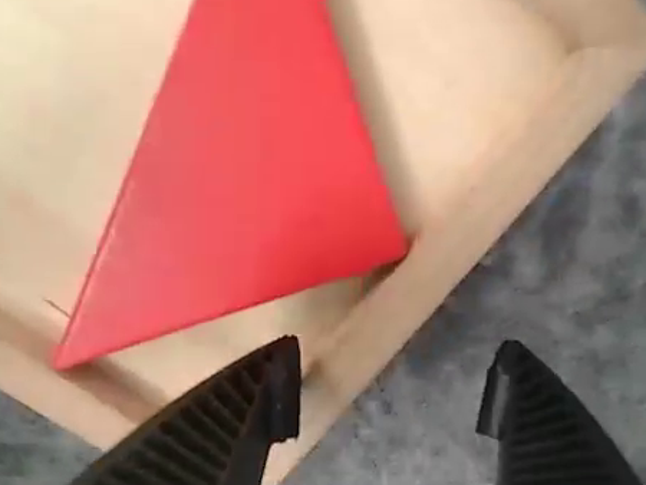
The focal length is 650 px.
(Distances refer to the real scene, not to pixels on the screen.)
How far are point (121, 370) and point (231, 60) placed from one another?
0.07 m

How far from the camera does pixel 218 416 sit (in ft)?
0.33

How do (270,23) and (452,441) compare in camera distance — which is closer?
(270,23)

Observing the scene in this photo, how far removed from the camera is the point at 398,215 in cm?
12.4

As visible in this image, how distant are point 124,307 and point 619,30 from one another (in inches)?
4.03

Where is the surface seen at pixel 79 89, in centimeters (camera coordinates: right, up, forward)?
(-4.5, 2.8, 12.3)

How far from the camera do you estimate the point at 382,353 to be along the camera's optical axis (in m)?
0.13

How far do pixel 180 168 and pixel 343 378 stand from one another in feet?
0.17

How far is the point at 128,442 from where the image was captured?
0.09 meters

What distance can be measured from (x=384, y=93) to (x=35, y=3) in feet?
0.21

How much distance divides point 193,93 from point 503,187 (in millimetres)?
59

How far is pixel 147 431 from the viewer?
9.6 centimetres

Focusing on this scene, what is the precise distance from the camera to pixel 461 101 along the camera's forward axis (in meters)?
0.12

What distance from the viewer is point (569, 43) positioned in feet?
0.38

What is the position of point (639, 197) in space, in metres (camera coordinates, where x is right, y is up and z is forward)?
(0.059, 0.008, 0.119)

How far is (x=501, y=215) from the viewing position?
121mm

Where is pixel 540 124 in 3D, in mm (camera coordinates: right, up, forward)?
(39, 21, 117)

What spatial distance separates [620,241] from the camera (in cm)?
12.2
